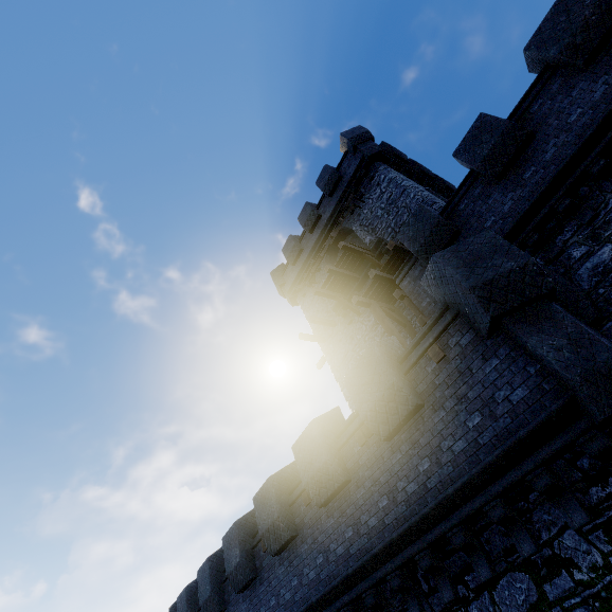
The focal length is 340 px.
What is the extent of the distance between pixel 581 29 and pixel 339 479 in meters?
12.4

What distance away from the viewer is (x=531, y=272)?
19.7ft

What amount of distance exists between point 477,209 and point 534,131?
2311 mm

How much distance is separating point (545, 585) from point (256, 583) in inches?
369

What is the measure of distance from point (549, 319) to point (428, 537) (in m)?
4.73

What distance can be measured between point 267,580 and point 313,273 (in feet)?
47.6

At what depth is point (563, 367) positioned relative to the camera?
4.99m

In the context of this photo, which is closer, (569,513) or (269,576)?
(569,513)

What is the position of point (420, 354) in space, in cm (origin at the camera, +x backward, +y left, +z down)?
(-731, -253, 105)

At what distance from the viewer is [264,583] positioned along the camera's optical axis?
10.8 m

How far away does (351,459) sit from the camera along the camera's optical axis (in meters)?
8.61

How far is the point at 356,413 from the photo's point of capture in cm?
880

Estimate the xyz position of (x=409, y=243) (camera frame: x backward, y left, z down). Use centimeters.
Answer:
(-1135, -352, -213)

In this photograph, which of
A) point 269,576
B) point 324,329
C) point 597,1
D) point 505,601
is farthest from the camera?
point 324,329

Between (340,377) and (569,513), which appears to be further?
(340,377)

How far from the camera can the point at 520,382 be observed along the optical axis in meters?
5.60

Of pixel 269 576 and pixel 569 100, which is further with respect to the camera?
pixel 269 576

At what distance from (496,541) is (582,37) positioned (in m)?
11.4

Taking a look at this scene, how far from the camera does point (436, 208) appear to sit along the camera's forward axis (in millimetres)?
14276

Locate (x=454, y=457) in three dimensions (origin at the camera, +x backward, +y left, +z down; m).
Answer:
(-6.31, -2.84, 2.88)

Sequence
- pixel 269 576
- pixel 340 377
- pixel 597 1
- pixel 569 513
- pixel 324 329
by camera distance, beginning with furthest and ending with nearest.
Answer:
pixel 324 329
pixel 340 377
pixel 269 576
pixel 597 1
pixel 569 513

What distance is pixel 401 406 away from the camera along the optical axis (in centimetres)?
716

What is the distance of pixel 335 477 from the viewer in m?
8.47
